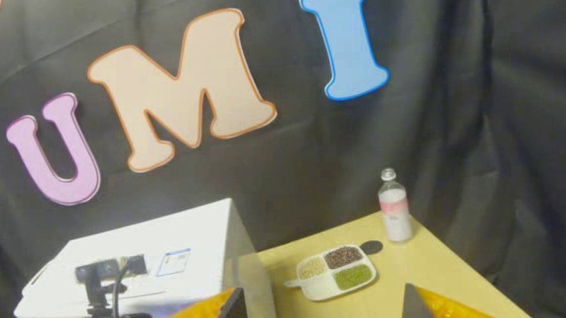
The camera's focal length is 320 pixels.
Query: Depth check: is the point at (x=320, y=125) in front of the point at (x=293, y=11) from the camera's point of view?
Result: nope
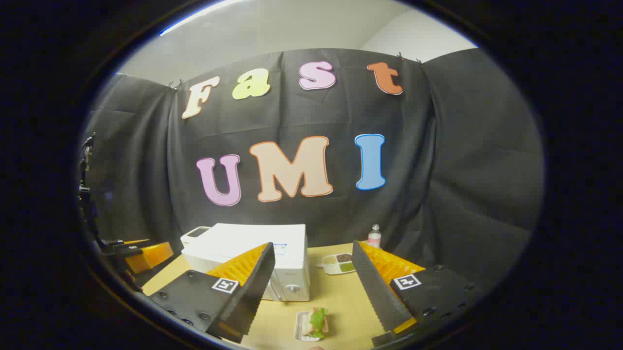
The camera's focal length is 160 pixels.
Query: Depth check: is the point at (x=312, y=288) in front of the point at (x=250, y=125) from the camera's point of view?
Result: yep
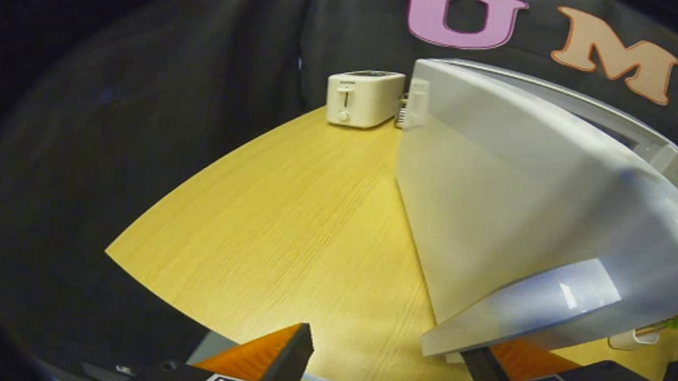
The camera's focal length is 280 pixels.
Query: Depth check: is the point at (x=383, y=70) in front of the point at (x=391, y=243) from the camera's point of view?
Result: nope
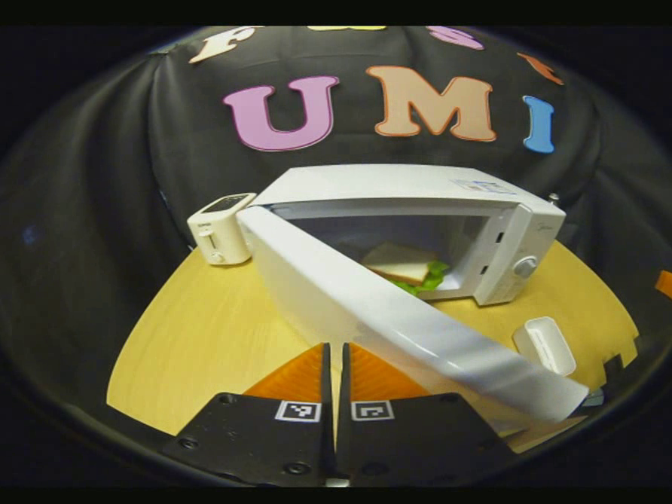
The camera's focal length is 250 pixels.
Query: Depth check: is the point at (x=216, y=141) in front of the point at (x=166, y=294) from the camera's point of view?
Result: nope
